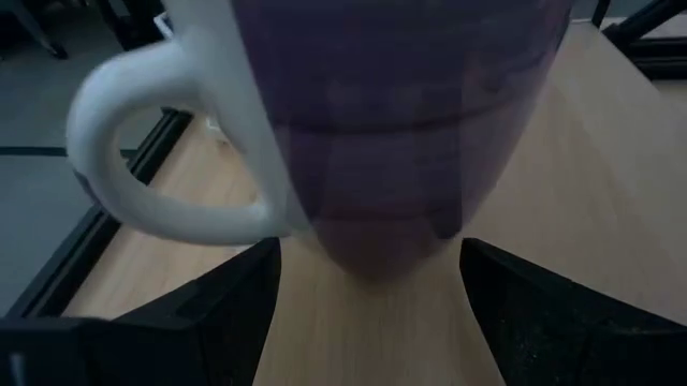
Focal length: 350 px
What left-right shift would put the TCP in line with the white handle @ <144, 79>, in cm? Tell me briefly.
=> 5.2 cm to the left, approximately.
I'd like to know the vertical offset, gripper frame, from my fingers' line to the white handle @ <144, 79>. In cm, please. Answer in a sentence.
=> Offset is 5.4 cm up.
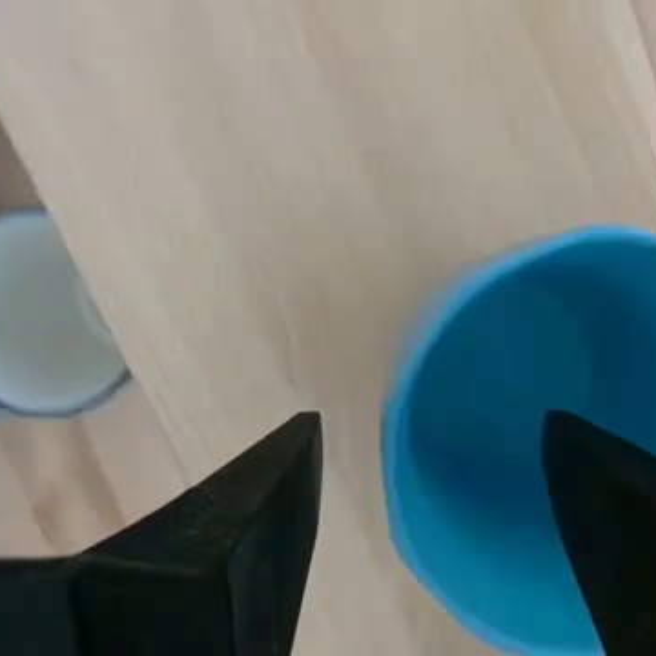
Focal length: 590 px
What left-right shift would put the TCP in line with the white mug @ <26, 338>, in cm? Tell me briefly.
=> 15.8 cm to the left, approximately.
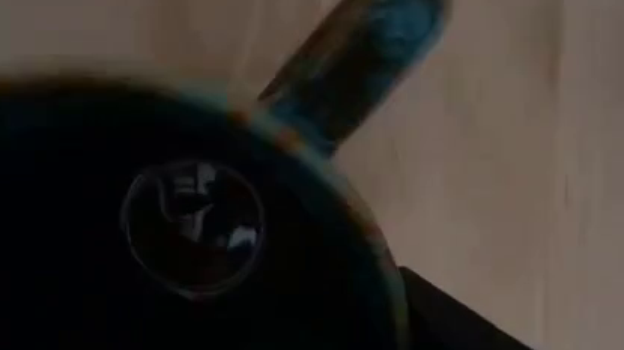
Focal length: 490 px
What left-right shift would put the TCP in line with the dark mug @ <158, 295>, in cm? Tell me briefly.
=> 6.1 cm to the left, approximately.
